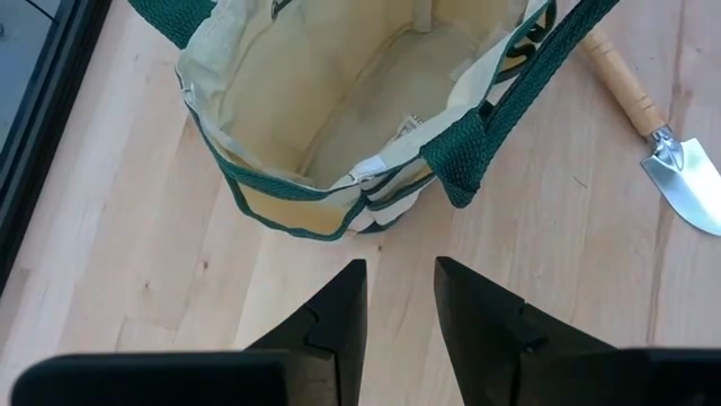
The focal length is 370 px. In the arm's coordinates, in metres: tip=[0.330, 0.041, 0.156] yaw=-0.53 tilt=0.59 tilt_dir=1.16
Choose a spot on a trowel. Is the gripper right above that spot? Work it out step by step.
Trowel: at (665, 147)
Where the gripper would land: (397, 283)
Error right in the picture ≈ 0.193 m
Error up in the picture ≈ 0.094 m
Picture right, in the arm's axes = (cos(yaw), sin(yaw)) = (cos(-0.53), sin(-0.53)) = (0.863, -0.506)
Picture up, in the arm's axes = (-sin(yaw), cos(yaw)) = (0.506, 0.863)
Move = error right × picture right + error up × picture up = 0.193 × (0.863, -0.506) + 0.094 × (0.506, 0.863) = (0.214, -0.017) m
New position = tip + move = (0.330, 0.041) + (0.214, -0.017) = (0.544, 0.024) m
Distance to move = √(0.214² + (-0.017)²) = 0.215 m
Lined up (within 0.02 m)? 0.215 ≥ 0.02, so no
